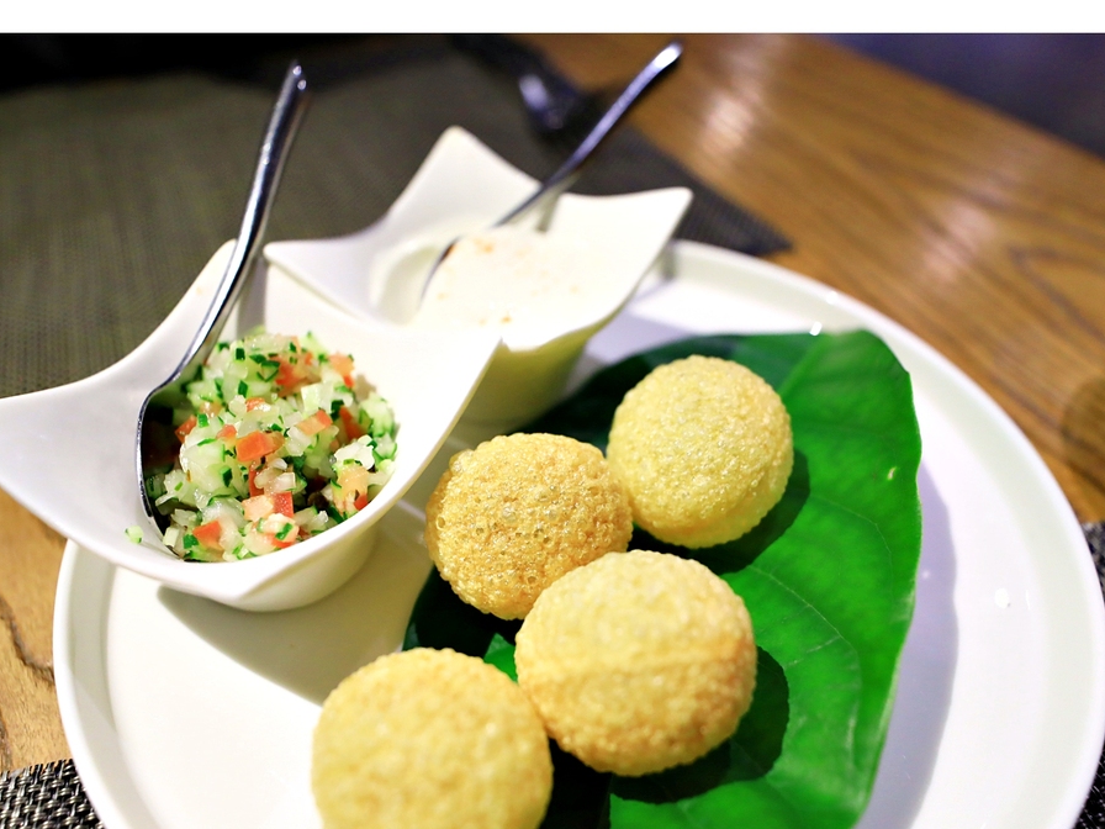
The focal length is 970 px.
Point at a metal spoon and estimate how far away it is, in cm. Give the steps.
Pixel: (234, 272)
Edge pixels: (146, 511), (301, 72)
Size in pixels = √((301 − 146)² + (511 − 72)²) = 466 px
True size ≈ 14.2 cm
Distance from the camera = focal length × true size / size in pixels = 970 × 14.2 / 466 = 29.6 cm
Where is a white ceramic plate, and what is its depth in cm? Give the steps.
Pixel: (941, 769)
Edge pixels: (75, 754), (1104, 628)
Size in pixels = √((1104 − 75)² + (754 − 628)²) = 1037 px
True size ≈ 24.8 cm
Distance from the camera = focal length × true size / size in pixels = 970 × 24.8 / 1037 = 23.2 cm
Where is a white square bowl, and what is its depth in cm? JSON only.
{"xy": [109, 402], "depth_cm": 25.0}
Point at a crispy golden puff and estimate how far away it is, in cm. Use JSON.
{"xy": [429, 776], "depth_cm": 19.0}
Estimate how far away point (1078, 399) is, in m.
0.341
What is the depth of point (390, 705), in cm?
19.9
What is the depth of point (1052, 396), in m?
0.342
